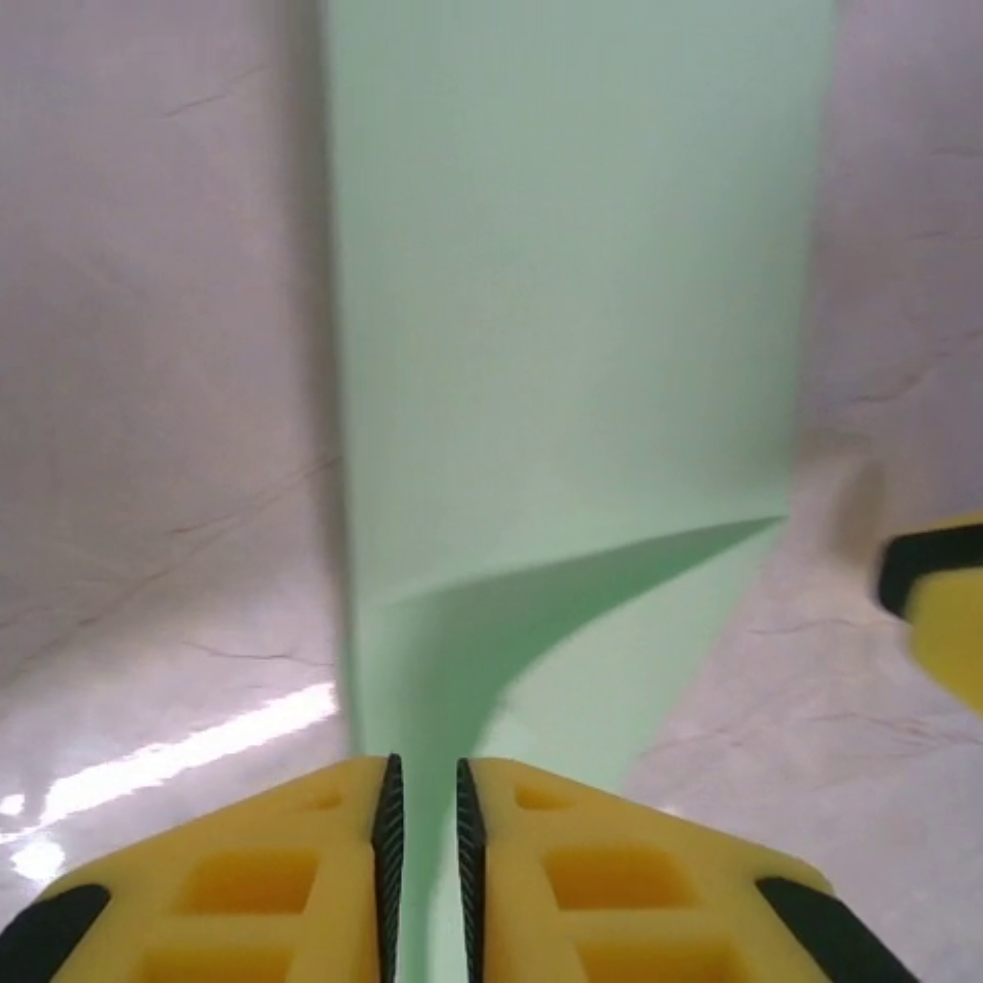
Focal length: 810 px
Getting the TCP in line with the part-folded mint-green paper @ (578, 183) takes 0.03 metres to the right and 0.06 metres up.
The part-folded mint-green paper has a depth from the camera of 0.13 metres.
